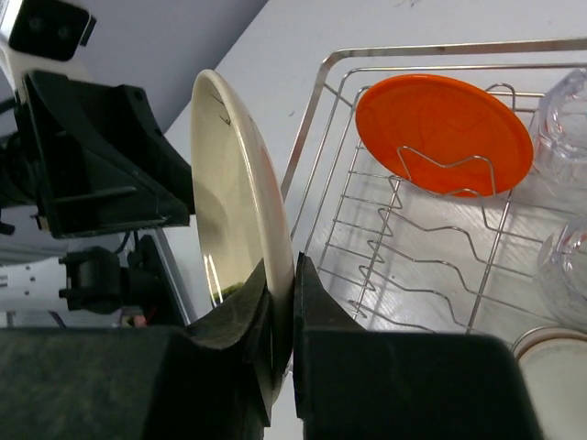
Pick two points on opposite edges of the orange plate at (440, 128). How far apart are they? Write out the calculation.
Real size ≈ 14.7 cm
Edge pixels: (362, 94), (525, 175)
Size in pixels = √((525 - 362)² + (175 - 94)²) = 182 px
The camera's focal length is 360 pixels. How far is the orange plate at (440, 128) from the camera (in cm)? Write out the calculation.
Distance = focal length · real size / size in pixels = 360 · 14.7 / 182 = 29.1 cm
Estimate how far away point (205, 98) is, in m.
0.179
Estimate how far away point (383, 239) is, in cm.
40.7
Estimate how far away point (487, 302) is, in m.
0.337
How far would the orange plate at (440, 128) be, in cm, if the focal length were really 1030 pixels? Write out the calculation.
Distance = focal length · real size / size in pixels = 1030 · 14.7 / 182 = 83.2 cm
